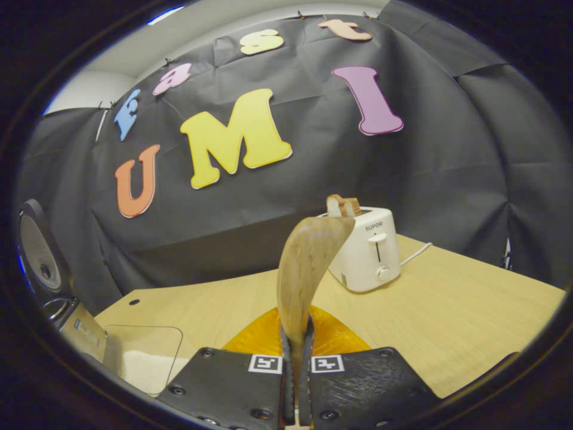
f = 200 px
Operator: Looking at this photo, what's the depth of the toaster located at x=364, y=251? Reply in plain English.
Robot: The toaster located at x=364, y=251 has a depth from the camera of 32.9 cm.
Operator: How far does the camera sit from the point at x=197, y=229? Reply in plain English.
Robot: The range from the camera to the point at x=197, y=229 is 62.1 cm.
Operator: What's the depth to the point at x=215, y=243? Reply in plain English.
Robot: Seen from the camera, the point at x=215, y=243 lies at a depth of 61.6 cm.
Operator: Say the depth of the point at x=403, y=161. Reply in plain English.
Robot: The estimated depth of the point at x=403, y=161 from the camera is 51.8 cm.
